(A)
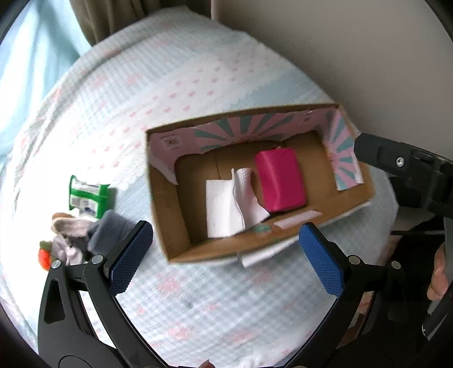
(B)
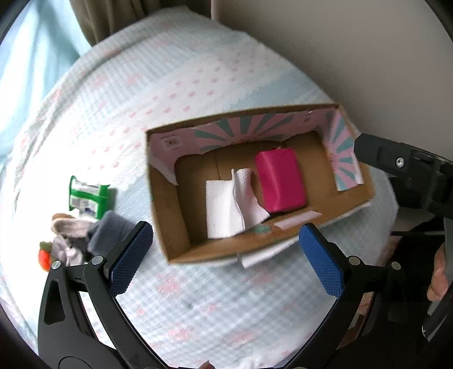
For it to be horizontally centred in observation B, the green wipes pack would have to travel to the right.
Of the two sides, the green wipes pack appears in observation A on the left.
